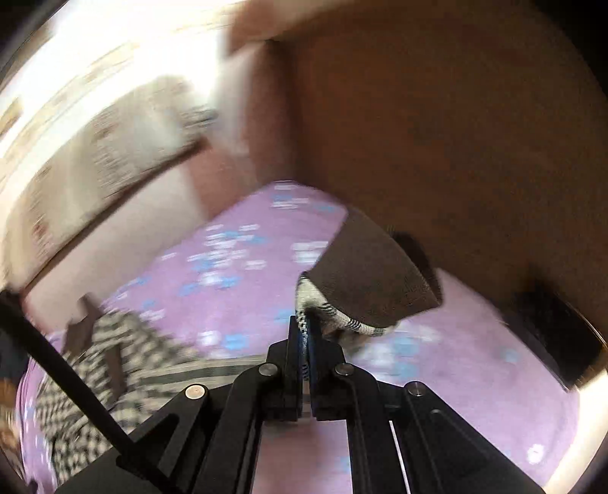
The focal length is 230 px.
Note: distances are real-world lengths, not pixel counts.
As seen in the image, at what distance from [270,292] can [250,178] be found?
348 millimetres

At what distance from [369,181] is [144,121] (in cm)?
52.0

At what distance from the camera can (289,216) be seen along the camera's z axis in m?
0.466

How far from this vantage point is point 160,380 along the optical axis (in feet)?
0.846

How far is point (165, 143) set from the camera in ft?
1.362

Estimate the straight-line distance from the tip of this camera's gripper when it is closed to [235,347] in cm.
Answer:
21.1

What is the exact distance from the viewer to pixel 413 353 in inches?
9.21

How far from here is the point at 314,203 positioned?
1.573 ft

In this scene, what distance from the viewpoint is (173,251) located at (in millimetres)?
486

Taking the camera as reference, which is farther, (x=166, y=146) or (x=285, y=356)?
(x=166, y=146)

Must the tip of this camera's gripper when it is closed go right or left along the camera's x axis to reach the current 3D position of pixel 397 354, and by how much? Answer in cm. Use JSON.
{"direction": "right", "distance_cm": 10.9}

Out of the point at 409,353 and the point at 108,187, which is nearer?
the point at 409,353

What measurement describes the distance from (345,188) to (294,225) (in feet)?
0.415

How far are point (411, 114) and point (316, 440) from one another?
42.3 centimetres

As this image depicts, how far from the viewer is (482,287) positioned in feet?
0.878

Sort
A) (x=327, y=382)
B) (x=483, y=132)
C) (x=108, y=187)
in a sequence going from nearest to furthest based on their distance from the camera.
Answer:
(x=327, y=382), (x=483, y=132), (x=108, y=187)

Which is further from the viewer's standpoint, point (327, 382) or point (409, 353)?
point (409, 353)

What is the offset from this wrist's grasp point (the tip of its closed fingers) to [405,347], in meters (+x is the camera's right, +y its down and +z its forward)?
(0.121, 0.067, 0.113)

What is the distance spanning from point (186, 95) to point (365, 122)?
0.414 metres

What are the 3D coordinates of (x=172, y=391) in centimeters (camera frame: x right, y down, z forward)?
(-17.5, 18.0, 24.6)

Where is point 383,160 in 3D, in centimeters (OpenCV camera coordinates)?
(13.2, -16.0, 33.9)

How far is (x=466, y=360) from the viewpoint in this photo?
20.7 centimetres

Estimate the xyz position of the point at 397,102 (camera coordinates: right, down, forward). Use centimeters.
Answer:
(13.7, -22.5, 26.0)

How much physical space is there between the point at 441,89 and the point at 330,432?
16.69 inches

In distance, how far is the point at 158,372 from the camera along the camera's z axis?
0.266 meters

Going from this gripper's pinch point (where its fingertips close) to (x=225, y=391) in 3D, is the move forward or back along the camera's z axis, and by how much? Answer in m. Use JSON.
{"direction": "back", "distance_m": 0.062}

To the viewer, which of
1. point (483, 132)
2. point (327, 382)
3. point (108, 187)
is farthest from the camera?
point (108, 187)
